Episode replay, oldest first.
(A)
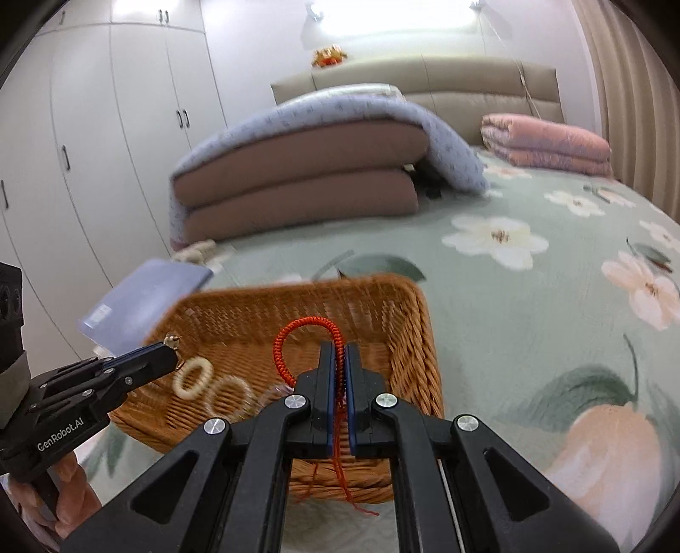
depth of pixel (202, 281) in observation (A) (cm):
45
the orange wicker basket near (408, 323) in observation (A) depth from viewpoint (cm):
20
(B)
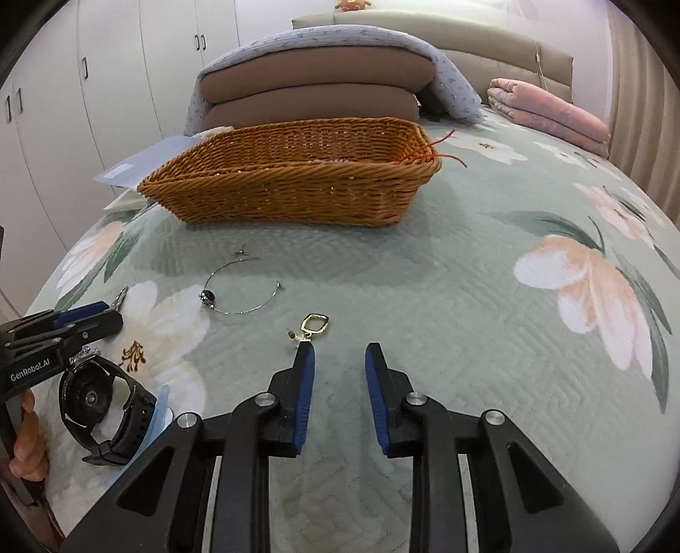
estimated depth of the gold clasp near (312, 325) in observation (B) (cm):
15
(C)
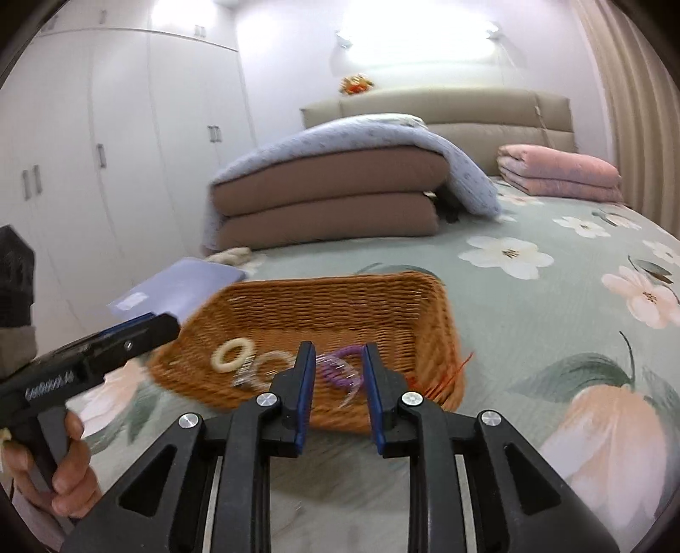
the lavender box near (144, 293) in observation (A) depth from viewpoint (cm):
38
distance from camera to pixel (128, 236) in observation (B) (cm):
25
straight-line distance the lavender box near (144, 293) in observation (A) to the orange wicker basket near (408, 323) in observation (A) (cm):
45
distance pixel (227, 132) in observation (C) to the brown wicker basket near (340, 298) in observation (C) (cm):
182
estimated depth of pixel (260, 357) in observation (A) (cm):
26
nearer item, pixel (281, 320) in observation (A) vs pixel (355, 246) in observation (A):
pixel (281, 320) in observation (A)
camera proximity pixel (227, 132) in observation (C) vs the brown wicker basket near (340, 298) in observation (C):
brown wicker basket near (340, 298) in observation (C)
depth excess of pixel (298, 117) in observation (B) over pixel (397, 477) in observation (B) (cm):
47
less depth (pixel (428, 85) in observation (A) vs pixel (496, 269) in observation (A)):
pixel (496, 269) in observation (A)
